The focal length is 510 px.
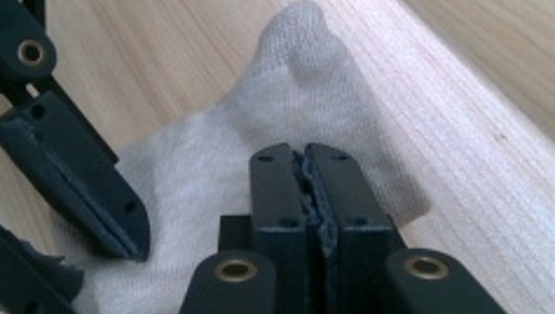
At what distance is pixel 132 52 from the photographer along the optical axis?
170 millimetres

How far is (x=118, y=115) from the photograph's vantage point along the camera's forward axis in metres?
0.159

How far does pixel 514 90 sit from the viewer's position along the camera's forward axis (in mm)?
149

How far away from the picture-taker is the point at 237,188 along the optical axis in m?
0.102

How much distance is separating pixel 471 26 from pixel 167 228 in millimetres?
114

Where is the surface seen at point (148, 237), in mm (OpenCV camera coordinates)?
(-26, 16, 101)

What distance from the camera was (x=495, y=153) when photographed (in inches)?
5.58

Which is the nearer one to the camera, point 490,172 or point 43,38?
point 43,38

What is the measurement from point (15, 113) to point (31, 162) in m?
0.010

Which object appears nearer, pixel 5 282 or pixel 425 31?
pixel 5 282

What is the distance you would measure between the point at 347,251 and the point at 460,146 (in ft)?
0.287

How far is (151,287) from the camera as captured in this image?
10.1 centimetres

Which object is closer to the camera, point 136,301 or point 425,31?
point 136,301

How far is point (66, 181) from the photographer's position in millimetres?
100

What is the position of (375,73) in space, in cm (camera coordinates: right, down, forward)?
(3.0, -2.5, 15.6)

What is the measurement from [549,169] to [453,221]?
3.0 cm

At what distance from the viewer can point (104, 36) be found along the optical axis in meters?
0.174

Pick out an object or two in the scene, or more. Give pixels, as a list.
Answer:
- sock [291,80]
